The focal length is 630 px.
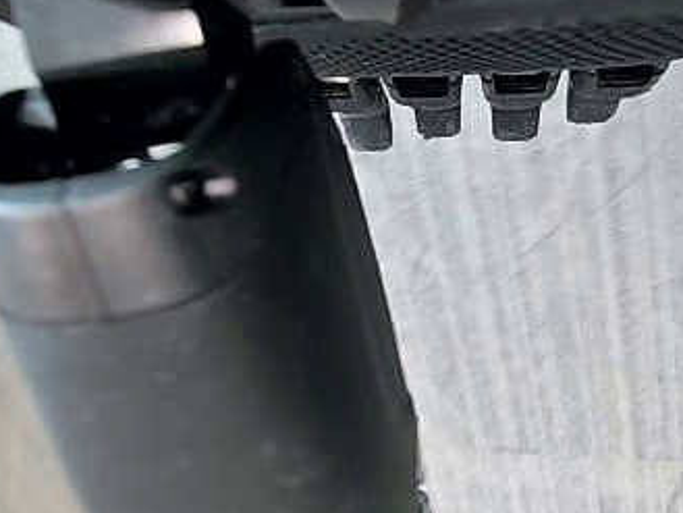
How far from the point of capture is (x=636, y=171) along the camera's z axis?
586mm

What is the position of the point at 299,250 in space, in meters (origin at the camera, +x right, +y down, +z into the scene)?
(-0.004, -0.001, 0.059)

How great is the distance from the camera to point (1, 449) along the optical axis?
1.421 meters

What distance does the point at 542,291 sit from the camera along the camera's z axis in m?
0.691

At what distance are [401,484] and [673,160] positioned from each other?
1.954 ft

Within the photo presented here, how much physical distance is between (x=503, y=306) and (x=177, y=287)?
704 mm

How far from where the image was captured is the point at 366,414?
6.7 cm

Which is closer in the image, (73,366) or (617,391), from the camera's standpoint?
(73,366)

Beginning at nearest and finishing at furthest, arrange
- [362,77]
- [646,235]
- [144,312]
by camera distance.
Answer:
[144,312]
[362,77]
[646,235]

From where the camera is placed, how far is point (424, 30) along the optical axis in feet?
0.225

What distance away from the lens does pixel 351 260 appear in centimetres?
6.8

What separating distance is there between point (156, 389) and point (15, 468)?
157.6cm

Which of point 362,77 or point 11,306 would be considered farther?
point 362,77

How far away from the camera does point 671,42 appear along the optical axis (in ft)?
0.242

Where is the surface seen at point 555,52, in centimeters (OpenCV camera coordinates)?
(2.9, -2.8, 8.2)

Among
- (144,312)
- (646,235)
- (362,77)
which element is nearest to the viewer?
(144,312)

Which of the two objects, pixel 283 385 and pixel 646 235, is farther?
pixel 646 235

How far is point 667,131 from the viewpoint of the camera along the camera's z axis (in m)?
0.556

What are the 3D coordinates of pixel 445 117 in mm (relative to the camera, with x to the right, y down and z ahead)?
(24, -32, 144)

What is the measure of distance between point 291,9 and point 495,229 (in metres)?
0.644

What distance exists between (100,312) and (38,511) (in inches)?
64.96

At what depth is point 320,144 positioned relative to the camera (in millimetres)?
66

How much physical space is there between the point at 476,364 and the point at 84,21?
765 mm
